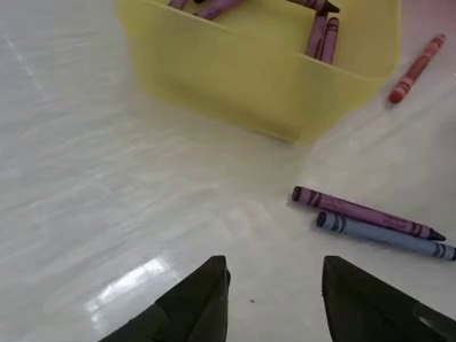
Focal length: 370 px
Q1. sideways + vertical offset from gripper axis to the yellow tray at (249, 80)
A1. left 6 mm and up 53 mm

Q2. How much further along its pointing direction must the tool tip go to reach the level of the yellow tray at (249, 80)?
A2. 94 mm

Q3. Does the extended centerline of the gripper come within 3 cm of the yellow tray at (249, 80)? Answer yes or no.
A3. no

